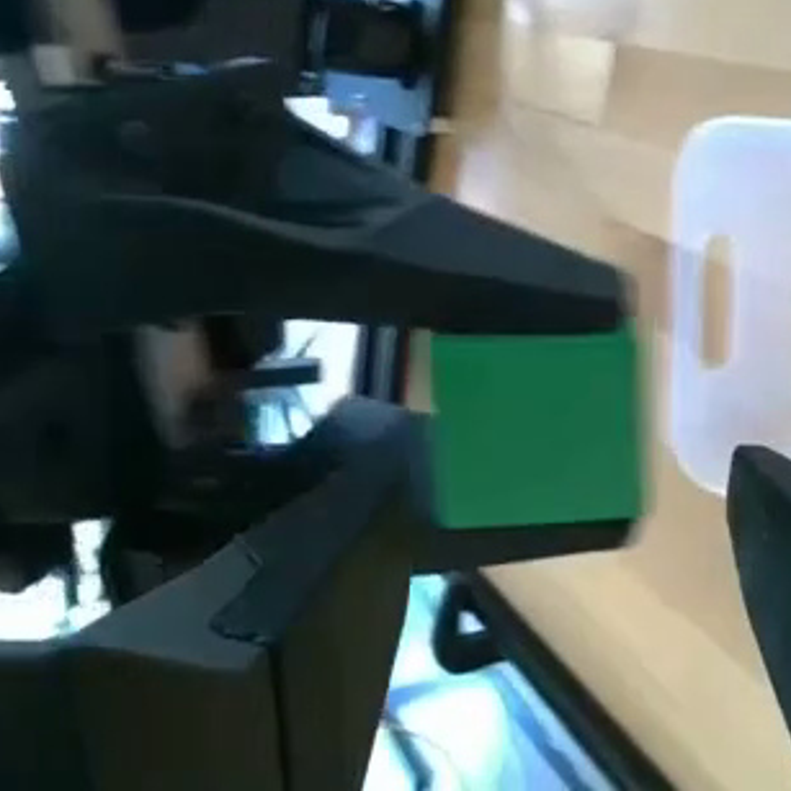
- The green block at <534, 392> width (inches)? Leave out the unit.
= 1.2
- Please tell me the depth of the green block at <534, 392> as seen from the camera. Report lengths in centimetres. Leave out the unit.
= 12.1
